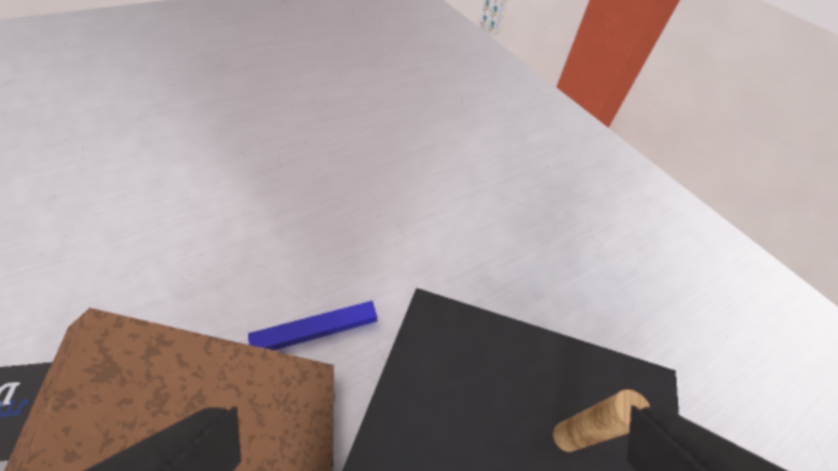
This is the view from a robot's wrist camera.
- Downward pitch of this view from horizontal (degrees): 51°
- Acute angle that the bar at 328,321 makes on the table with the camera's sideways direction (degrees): 18°
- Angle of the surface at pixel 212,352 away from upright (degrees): 40°
